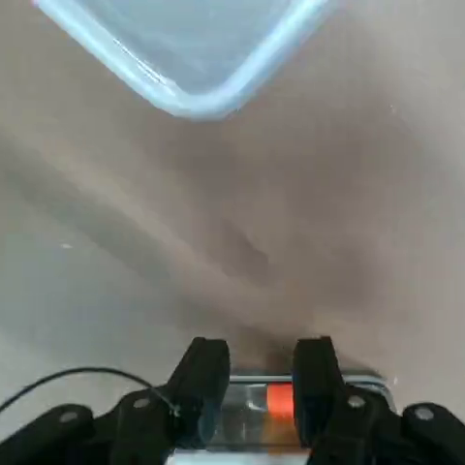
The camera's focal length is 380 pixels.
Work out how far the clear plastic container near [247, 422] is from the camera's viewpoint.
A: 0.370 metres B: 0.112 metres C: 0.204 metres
C
